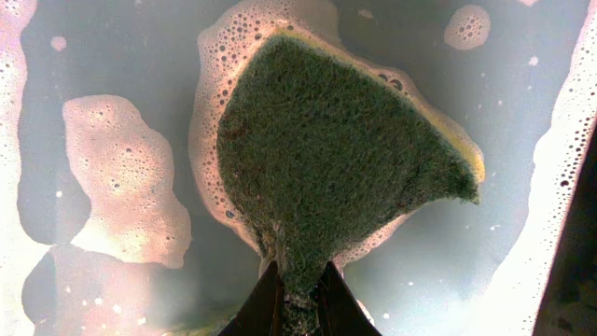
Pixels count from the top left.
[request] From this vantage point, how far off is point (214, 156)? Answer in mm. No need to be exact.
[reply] 86
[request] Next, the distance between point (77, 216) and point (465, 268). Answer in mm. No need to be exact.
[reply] 120
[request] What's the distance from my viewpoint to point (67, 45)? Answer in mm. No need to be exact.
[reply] 77
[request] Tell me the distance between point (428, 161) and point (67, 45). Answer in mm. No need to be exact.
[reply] 100
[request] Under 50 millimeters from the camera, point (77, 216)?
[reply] no
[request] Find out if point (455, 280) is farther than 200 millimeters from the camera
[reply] no
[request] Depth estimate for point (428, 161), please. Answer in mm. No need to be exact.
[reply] 84
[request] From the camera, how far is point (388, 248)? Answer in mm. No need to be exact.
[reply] 94
